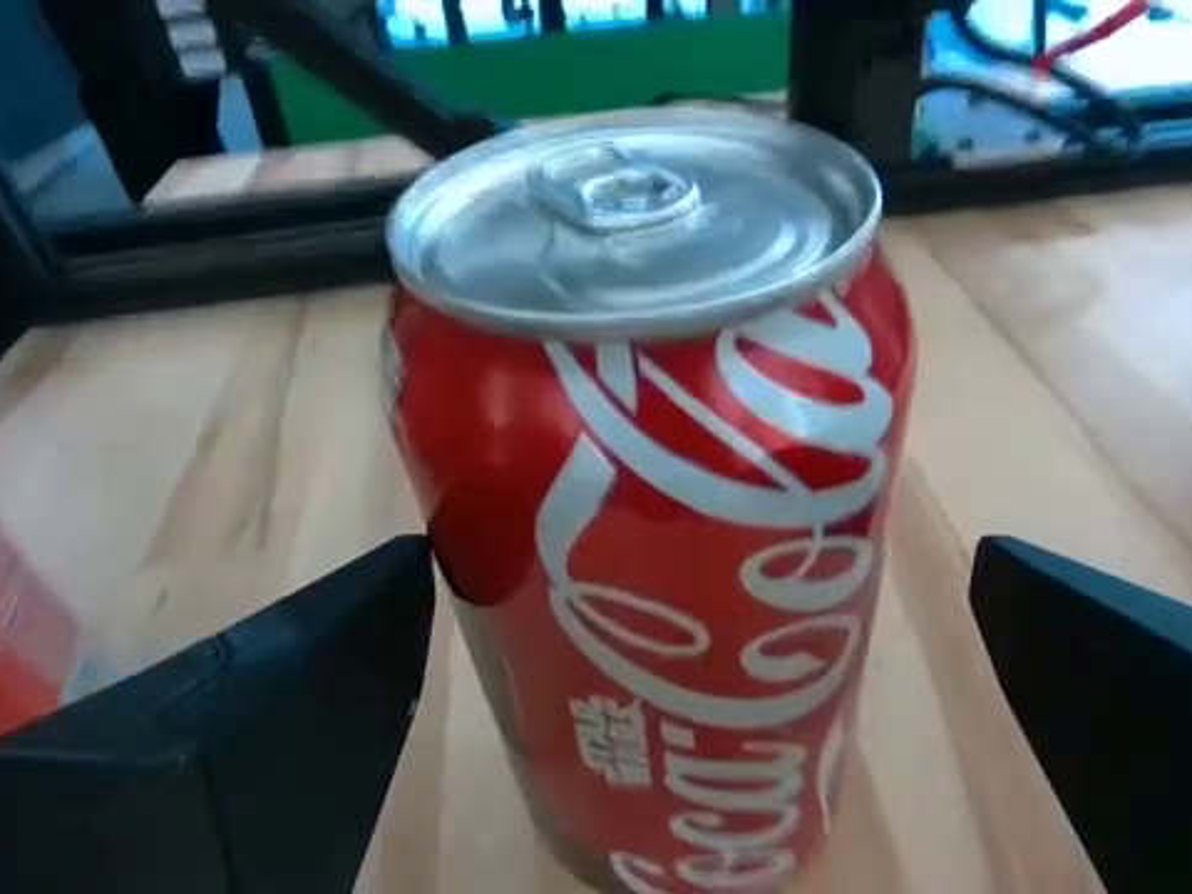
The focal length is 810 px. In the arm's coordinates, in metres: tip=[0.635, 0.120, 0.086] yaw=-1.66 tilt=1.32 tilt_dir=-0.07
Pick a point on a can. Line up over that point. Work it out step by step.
Can: at (649, 473)
Spot straight below the gripper: (727, 574)
Error right in the picture ≈ -0.007 m
Error up in the picture ≈ -0.019 m (as if seen from straight overhead; perspective puts the point's pixel above the landing spot)
Picture right, in the arm's axes = (cos(yaw), sin(yaw)) = (cos(-1.66), sin(-1.66)) = (-0.089, -0.996)
Picture up, in the arm's axes = (-sin(yaw), cos(yaw)) = (0.996, -0.089)
Move = error right * picture right + error up * picture up = -0.007 * (-0.089, -0.996) + (-0.019) * (0.996, -0.089) = (-0.018, 0.009) m
Goal = tip + move = (0.635, 0.120) + (-0.018, 0.009) = (0.617, 0.129) m
Length of the move = sqrt((-0.018)^2 + 0.009^2) = 0.02012 m
Lined up to begin with (within 0.02 m)? 0.02012 >= 0.02, so no
